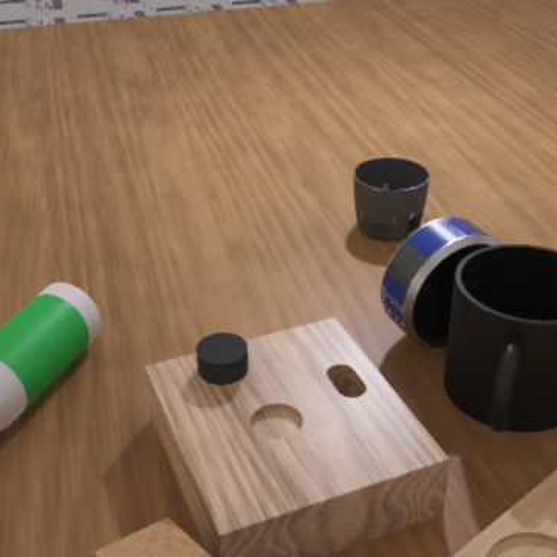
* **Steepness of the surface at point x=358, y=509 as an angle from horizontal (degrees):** 90
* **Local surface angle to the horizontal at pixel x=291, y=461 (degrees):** 0
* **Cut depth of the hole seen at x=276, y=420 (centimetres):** 0.5
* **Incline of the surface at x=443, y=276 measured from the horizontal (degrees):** 90
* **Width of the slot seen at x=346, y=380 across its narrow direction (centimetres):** 1.7
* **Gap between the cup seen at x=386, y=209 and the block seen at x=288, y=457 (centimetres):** 16.4
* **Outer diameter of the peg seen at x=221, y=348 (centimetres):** 3.0
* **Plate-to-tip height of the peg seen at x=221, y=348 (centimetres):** 1.5
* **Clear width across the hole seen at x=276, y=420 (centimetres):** 2.8
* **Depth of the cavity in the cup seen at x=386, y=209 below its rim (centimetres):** 4.2
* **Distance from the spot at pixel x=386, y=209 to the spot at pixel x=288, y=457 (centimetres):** 29.1
